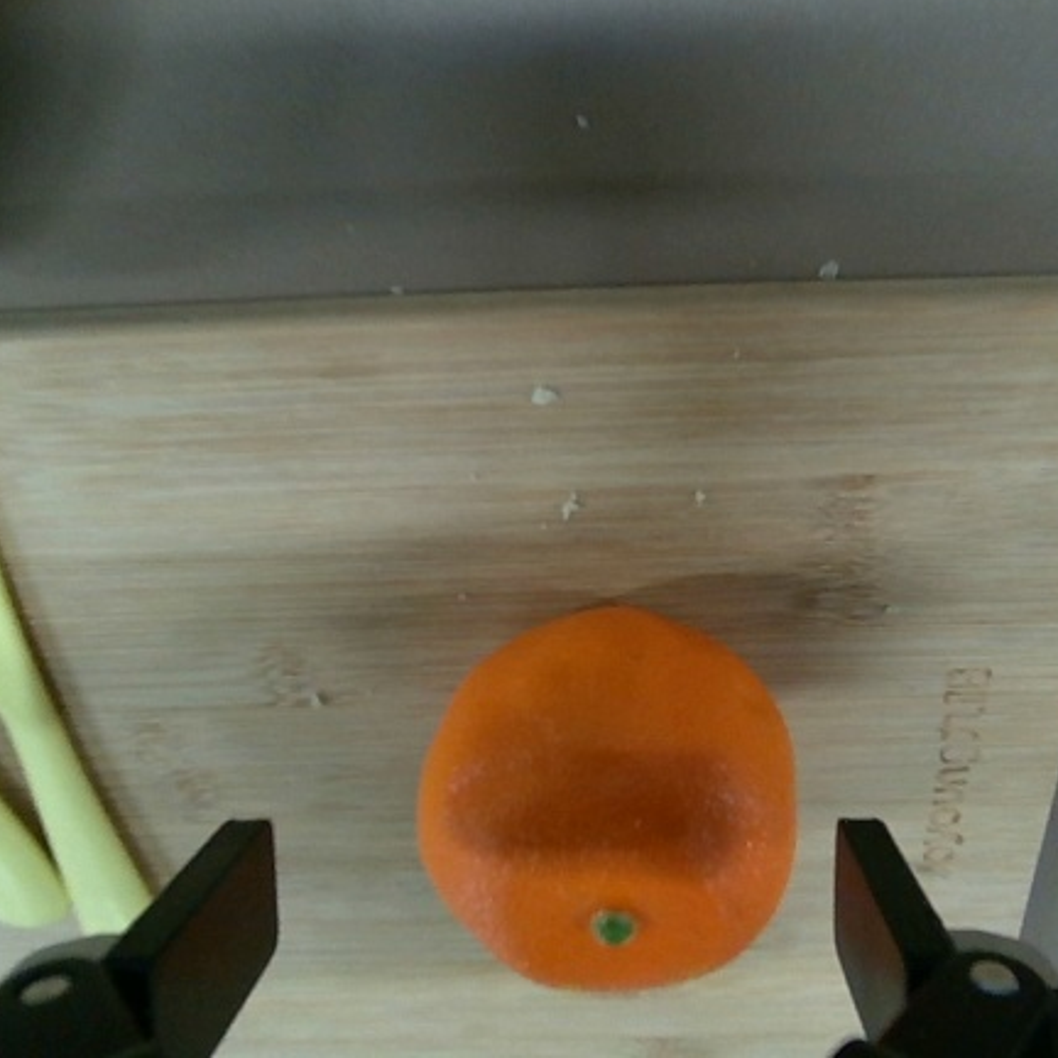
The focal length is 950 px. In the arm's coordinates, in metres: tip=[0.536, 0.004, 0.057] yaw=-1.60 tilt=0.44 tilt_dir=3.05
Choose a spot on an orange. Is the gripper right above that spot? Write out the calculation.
Orange: pixel (606, 787)
Where the gripper would land: (558, 839)
Offset right in the picture ≈ 0.009 m
Offset up in the picture ≈ 0.012 m
Picture right, in the arm's axes = (cos(yaw), sin(yaw)) = (cos(-1.60), sin(-1.60)) = (-0.029, -1.000)
Picture up, in the arm's axes = (-sin(yaw), cos(yaw)) = (1.000, -0.029)
Move = offset right · picture right + offset up · picture up = 0.009 · (-0.029, -1.000) + 0.012 · (1.000, -0.029) = (0.012, -0.009) m
Target = tip + move = (0.536, 0.004) + (0.012, -0.009) = (0.548, -0.005) m
Distance to move = √(0.012² + (-0.009)²) = 0.015 m
Lined up (within 0.02 m)? 0.015 < 0.02, so yes
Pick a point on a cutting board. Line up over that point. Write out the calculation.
Cutting board: pixel (275, 517)
Where the gripper would land: (558, 839)
Offset right in the picture ≈ -0.059 m
Offset up in the picture ≈ 0.034 m
Picture right, in the arm's axes = (cos(yaw), sin(yaw)) = (cos(-1.60), sin(-1.60)) = (-0.029, -1.000)
Picture up, in the arm's axes = (-sin(yaw), cos(yaw)) = (1.000, -0.029)
Move = offset right · picture right + offset up · picture up = -0.059 · (-0.029, -1.000) + 0.034 · (1.000, -0.029) = (0.036, 0.058) m
Target = tip + move = (0.536, 0.004) + (0.036, 0.058) = (0.572, 0.062) m
Distance to move = √(0.036² + 0.058²) = 0.068 m
Lined up before moving (within 0.02 m)? 0.068 ≥ 0.02, so no
